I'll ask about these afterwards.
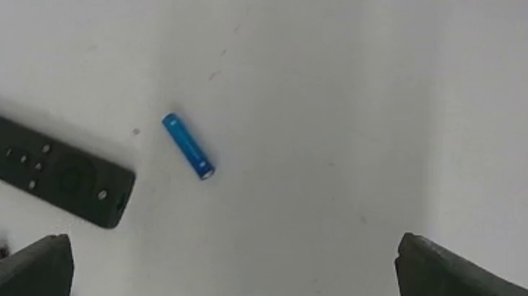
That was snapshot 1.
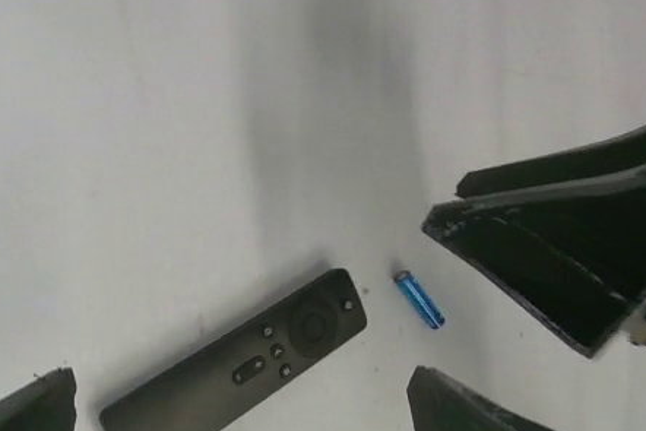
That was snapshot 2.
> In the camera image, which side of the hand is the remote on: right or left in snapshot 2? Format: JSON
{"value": "left"}
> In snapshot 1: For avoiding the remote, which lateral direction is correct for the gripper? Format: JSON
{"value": "right"}
